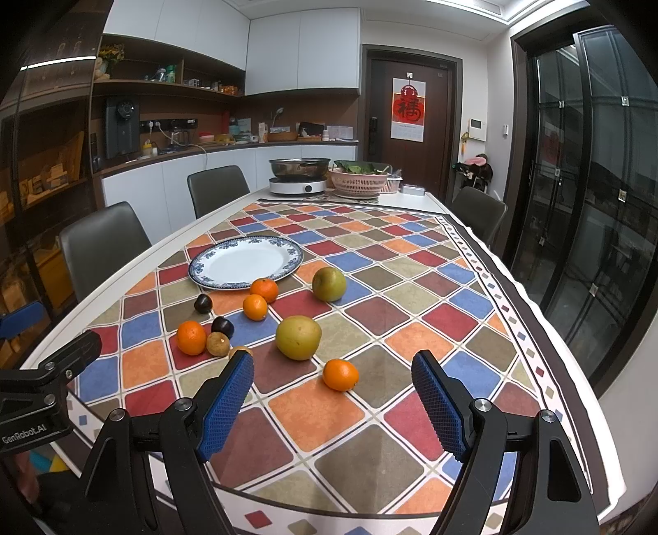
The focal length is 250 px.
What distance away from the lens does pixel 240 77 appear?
1.62m

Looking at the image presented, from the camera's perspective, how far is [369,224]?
68.0cm

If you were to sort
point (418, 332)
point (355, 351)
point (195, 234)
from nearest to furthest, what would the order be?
point (355, 351)
point (418, 332)
point (195, 234)

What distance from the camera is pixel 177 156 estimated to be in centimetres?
107.5

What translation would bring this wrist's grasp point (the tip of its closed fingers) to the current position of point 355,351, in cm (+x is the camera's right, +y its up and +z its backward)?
(2.4, -4.0, -15.1)

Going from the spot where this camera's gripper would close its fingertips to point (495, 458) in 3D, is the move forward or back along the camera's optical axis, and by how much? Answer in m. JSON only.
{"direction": "back", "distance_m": 0.085}

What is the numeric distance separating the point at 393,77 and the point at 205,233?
95.85 inches

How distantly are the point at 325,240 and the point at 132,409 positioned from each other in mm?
489

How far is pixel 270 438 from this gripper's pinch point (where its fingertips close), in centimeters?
12.3

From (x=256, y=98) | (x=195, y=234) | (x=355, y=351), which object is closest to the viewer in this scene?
(x=355, y=351)

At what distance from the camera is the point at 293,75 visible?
5.150 ft

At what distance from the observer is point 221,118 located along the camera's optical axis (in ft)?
6.16

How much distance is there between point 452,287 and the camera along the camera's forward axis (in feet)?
1.34

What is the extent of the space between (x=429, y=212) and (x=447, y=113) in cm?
194.1

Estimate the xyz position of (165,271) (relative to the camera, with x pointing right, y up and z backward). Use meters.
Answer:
(-0.335, 0.025, -0.429)

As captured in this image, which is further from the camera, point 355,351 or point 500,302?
point 500,302

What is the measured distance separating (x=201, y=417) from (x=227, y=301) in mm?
313

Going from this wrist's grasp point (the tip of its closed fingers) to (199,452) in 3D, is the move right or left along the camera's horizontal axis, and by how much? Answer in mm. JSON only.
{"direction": "left", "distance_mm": 38}

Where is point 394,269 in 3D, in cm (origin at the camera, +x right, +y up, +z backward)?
(11.2, 2.6, -45.6)

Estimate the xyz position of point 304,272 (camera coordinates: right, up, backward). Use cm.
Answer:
(-4.9, 1.9, -43.5)

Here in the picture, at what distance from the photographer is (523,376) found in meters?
0.23

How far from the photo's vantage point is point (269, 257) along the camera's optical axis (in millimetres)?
478

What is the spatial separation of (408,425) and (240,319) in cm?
24.2

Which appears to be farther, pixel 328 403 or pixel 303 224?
pixel 303 224

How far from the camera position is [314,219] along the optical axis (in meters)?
0.70

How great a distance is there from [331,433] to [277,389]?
70mm

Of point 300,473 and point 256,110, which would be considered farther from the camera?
point 256,110
